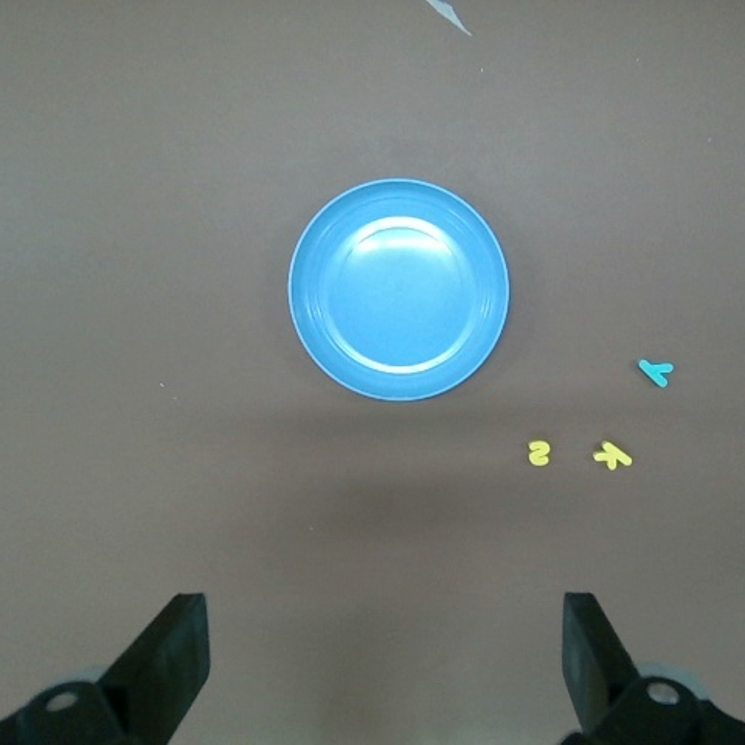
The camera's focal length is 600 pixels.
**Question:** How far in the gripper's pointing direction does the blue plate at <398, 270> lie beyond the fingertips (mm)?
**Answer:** 401

